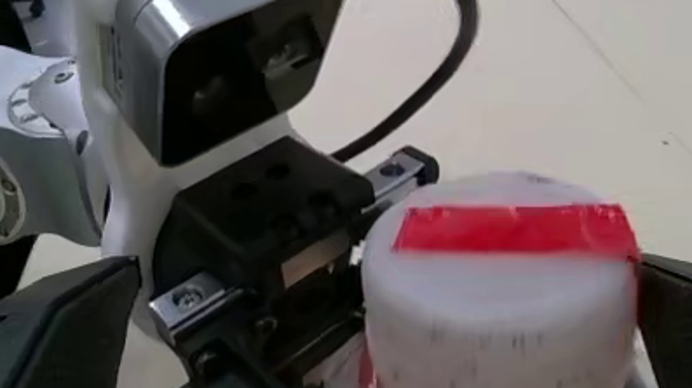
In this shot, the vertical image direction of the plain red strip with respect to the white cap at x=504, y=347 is up.
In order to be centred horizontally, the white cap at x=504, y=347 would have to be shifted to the left.
